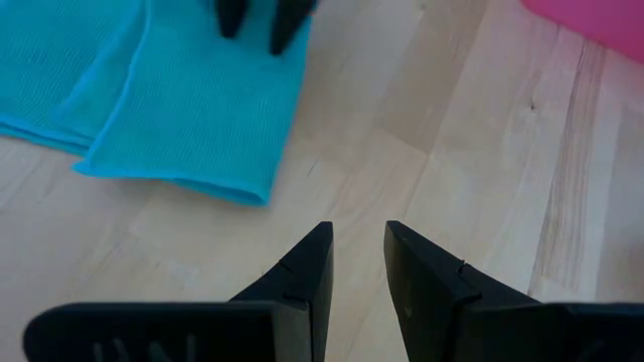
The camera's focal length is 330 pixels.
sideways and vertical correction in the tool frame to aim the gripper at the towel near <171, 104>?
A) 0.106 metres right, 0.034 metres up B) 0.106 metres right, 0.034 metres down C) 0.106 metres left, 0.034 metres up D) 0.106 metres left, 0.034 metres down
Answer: C)
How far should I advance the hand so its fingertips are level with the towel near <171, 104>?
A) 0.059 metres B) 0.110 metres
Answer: B)
